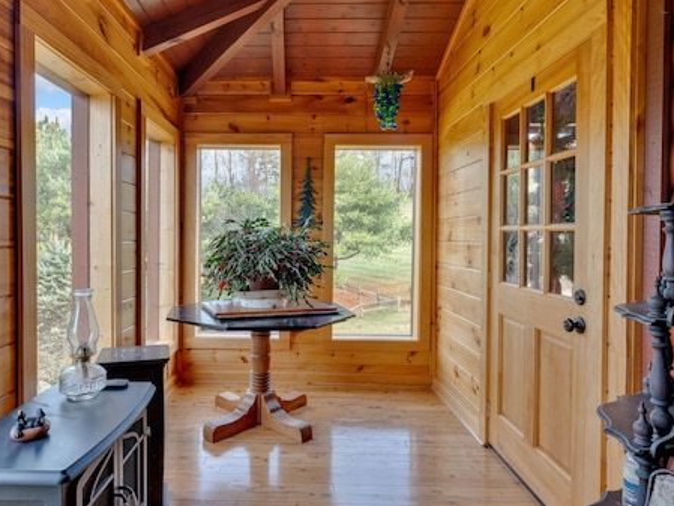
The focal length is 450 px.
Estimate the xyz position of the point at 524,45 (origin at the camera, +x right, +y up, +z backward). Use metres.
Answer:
(0.92, 1.03, -2.29)

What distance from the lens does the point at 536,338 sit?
7.34 ft

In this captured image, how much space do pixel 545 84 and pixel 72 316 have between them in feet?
7.10

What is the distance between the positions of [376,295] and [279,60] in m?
1.91

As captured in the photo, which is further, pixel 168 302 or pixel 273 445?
pixel 168 302

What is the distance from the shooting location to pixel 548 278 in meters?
2.15

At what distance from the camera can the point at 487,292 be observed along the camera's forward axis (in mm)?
2677

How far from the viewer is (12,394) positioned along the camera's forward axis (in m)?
1.39

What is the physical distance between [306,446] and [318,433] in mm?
184

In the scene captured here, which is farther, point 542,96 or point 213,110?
point 213,110

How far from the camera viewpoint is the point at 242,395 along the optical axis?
3.17 metres

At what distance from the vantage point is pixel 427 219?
11.7ft

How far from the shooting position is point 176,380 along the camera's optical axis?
3355mm

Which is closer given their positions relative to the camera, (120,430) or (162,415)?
(120,430)

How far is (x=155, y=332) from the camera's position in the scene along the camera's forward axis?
322 cm

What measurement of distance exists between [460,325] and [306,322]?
120 centimetres

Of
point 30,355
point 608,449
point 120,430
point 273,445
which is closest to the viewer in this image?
point 120,430

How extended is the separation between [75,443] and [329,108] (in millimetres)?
2964

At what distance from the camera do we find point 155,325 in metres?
3.22

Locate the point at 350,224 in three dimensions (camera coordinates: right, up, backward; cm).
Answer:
(9, 23, -355)

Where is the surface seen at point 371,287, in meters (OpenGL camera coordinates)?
(0.26, -0.27, -3.61)

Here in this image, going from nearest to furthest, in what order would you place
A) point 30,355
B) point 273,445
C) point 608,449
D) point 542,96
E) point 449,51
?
point 30,355, point 608,449, point 542,96, point 273,445, point 449,51

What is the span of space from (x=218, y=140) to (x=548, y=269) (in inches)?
96.9
